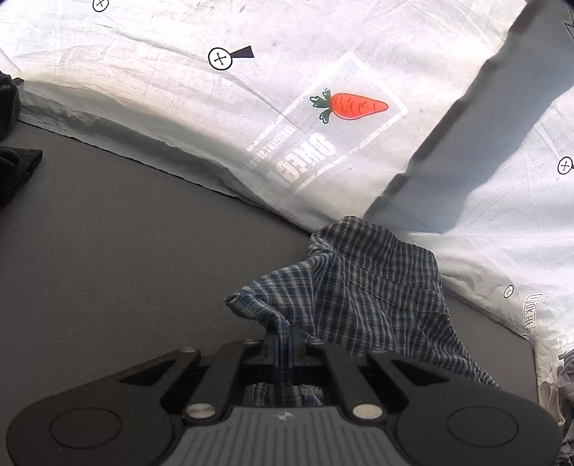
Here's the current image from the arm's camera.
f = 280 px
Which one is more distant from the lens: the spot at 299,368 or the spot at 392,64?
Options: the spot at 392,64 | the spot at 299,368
the spot at 392,64
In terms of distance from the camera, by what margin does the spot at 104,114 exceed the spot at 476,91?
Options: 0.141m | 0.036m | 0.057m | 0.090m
0.090m
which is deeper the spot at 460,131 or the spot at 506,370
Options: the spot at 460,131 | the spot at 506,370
the spot at 506,370
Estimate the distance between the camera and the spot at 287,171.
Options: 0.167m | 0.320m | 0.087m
0.320m
